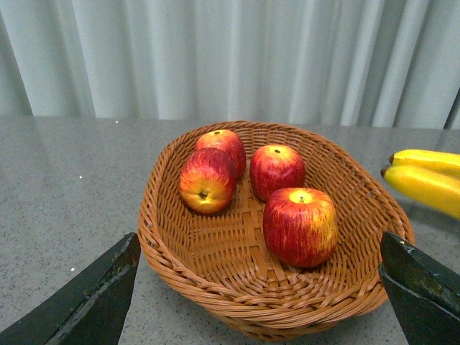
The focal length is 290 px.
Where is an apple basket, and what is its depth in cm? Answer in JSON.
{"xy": [213, 258], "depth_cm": 27.8}
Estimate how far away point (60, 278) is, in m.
0.268
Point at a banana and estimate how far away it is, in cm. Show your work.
Position in the image: (433, 188)
Edges: (417, 200), (431, 169)
Size in the image = sqrt((431 - 417)**2 + (200 - 169)**2) = 34 px
Real size ~ 4.1 cm
Distance = focal length * real size / size in the image = 290 * 4.1 / 34 = 35.0 cm
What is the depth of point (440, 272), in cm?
7.6
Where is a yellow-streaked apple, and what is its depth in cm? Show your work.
Position in the image: (208, 179)
Edges: (208, 147), (208, 213)
Size in the image = 213 - 147 = 66 px
Real size ~ 7.5 cm
Distance = focal length * real size / size in the image = 290 * 7.5 / 66 = 33.0 cm
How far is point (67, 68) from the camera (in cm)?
66.3
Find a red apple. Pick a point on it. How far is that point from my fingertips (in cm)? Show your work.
Where the fingertips would meet: at (254, 237), depth ~ 10.2 cm
Red apple: at (300, 233), depth ~ 23.6 cm
Forward = object depth - fingertip depth = 23.6 - 10.2 = 13.4 cm
Right of the fingertips ~ 5.0 cm
Down from the fingertips ~ 2.5 cm
Straight-line distance = sqrt(forward**2 + right**2 + down**2) = sqrt(13.4**2 + 5.0**2 + 2.5**2) = 14.5 cm
